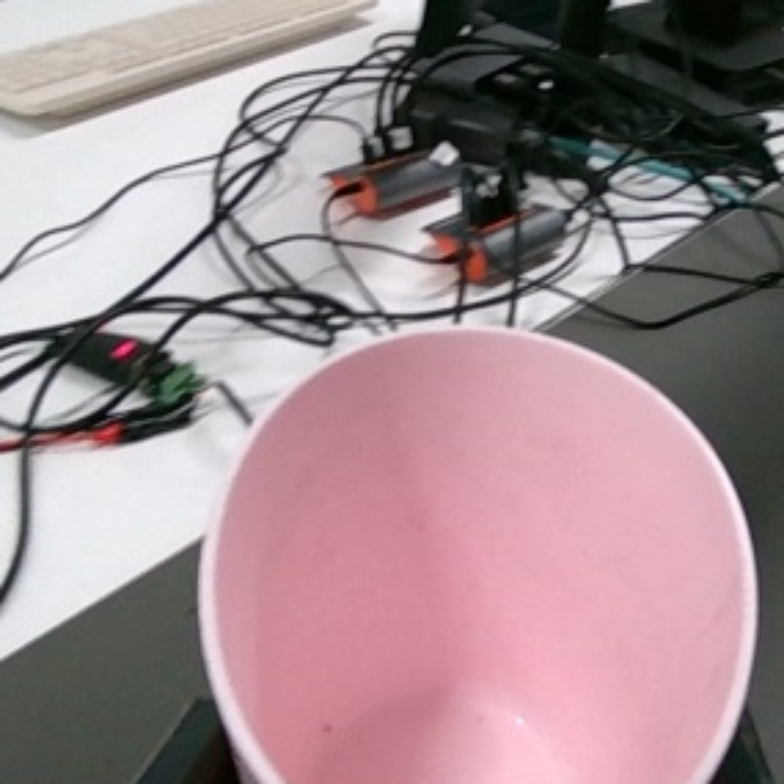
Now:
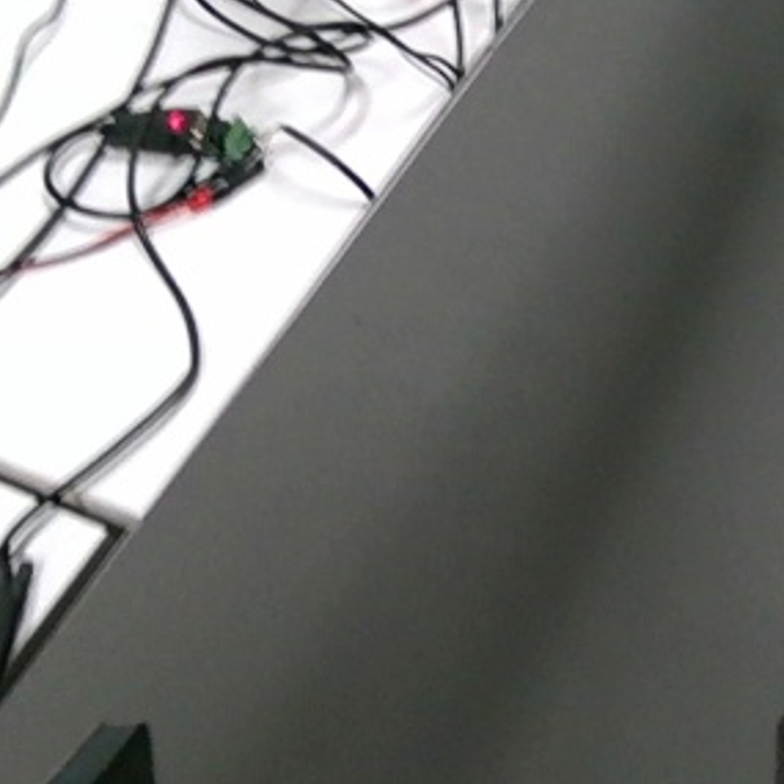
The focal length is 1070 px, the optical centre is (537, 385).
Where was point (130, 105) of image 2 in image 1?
[99, 324]
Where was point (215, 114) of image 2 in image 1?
[166, 353]
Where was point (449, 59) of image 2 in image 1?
hidden
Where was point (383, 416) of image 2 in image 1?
[156, 735]
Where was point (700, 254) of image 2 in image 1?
hidden
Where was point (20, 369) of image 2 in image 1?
out of view
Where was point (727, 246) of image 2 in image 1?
hidden
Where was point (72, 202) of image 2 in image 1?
out of view
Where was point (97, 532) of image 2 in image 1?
out of view
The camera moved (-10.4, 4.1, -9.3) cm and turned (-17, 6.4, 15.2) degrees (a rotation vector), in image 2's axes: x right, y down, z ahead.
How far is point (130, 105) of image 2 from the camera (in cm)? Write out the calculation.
Match in image 1: (99, 324)
Lens distortion: small
Without the rotation = (99, 324) rotated by (17, -6.4, -15.2) degrees = (-118, 132)
Shift in x = -118 - 130 = -248 px
Pixels from centre = -118 - 537 = -655 px
Depth = (focal length * move right - pixels from centre * move ahead) / shift = (1070 * (-10.4) - (-655) * (-9.3)) / (-248) = (-11128 - 6091.5) / (-248) = -17219.5 / (-248) = 69.4 cm
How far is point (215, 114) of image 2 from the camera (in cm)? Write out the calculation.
Match in image 1: (166, 353)
Lens distortion: small
Without the rotation = (166, 353) rotated by (17, -6.4, -15.2) degrees = (-31, 144)
Shift in x = -31 - 215 = -246 px
Pixels from centre = -31 - 537 = -568 px
Depth = (focal length * move right - pixels from centre * move ahead) / shift = (1070 * (-10.4) - (-568) * (-9.3)) / (-246) = (-11128 - 5282.4) / (-246) = -16410.4 / (-246) = 66.7 cm
